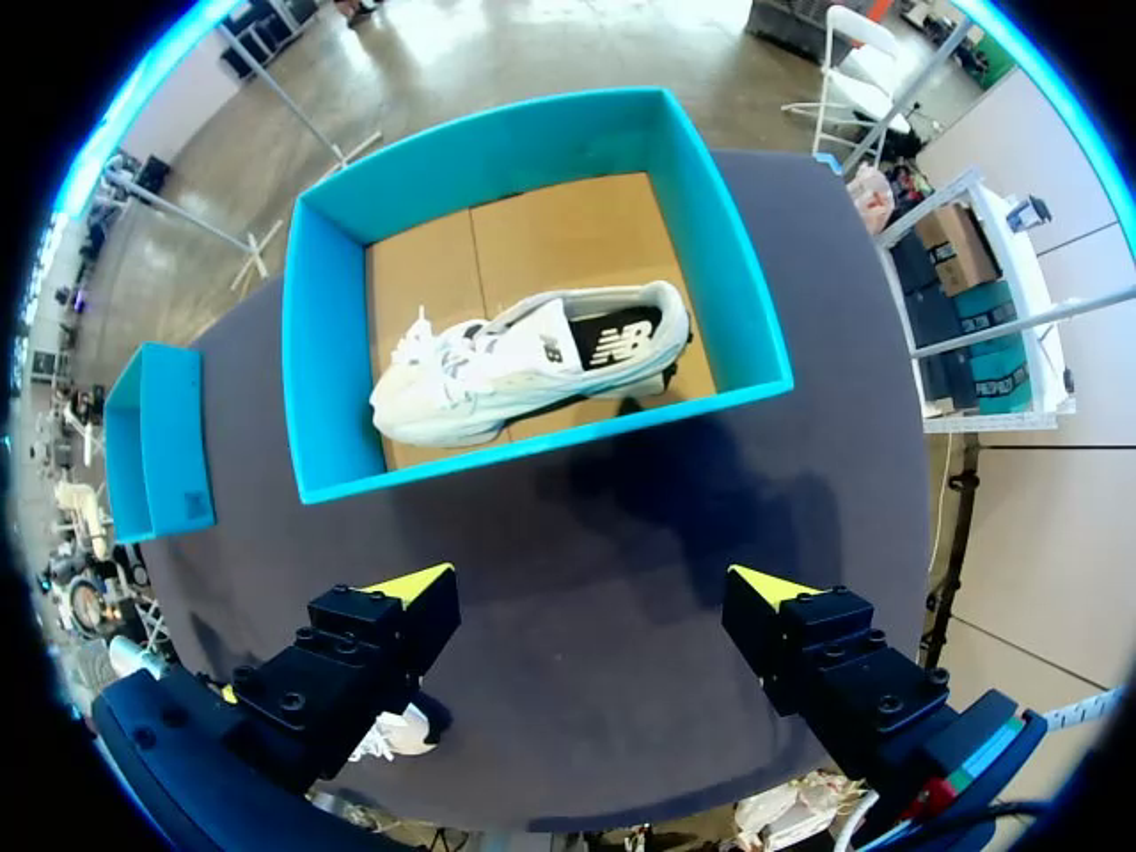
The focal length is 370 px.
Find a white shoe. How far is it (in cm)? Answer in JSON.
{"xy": [524, 364], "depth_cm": 25.2}
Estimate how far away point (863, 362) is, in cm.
36.4
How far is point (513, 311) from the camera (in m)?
0.260
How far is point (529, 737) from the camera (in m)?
0.361
